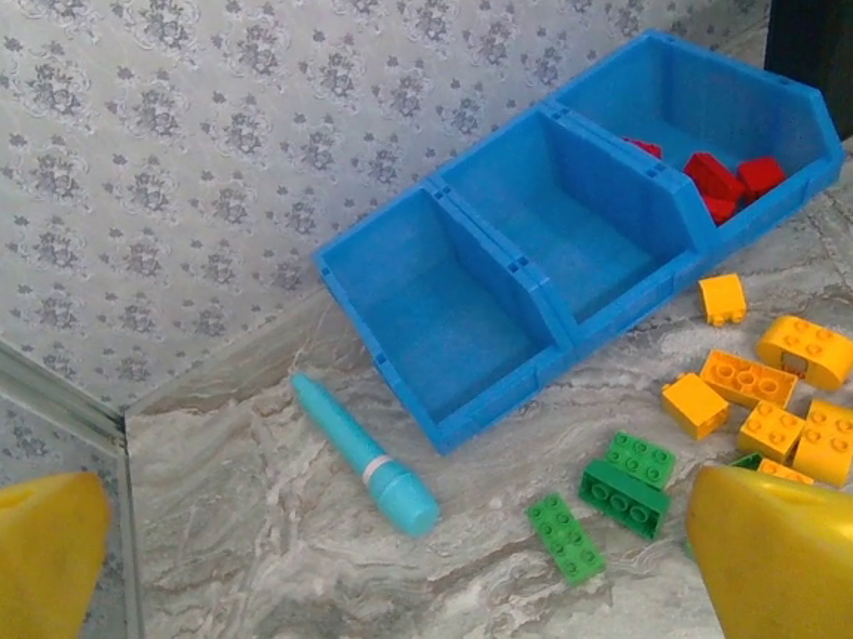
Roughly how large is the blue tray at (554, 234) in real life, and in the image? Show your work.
Physical size ≈ 45.3 cm
Edge pixels: (374, 358), (788, 81)
Size in pixels = √((788 - 374)² + (358 - 81)²) = 498 px
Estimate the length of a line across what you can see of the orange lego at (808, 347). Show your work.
Physical size ≈ 4.2 cm
Edge pixels: (796, 374), (818, 326)
Size in pixels = √((818 - 796)² + (374 - 326)²) = 53 px
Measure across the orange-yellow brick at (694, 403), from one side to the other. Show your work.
Physical size ≈ 3.7 cm
Edge pixels: (677, 421), (710, 388)
Size in pixels = √((710 - 677)² + (421 - 388)²) = 47 px
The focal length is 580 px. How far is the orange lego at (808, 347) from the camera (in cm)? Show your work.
Distance = focal length × physical size / size in pixels = 580 × 4.2 / 53 = 46.0 cm
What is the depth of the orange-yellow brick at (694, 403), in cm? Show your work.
Distance = focal length × physical size / size in pixels = 580 × 3.7 / 47 = 45.7 cm
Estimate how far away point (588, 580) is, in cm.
44.8
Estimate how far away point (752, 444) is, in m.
0.44
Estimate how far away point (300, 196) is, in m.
0.68
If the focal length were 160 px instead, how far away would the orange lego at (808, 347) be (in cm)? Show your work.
Distance = focal length × physical size / size in pixels = 160 × 4.2 / 53 = 12.7 cm
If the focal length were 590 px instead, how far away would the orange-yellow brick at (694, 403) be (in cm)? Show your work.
Distance = focal length × physical size / size in pixels = 590 × 3.7 / 47 = 46.4 cm
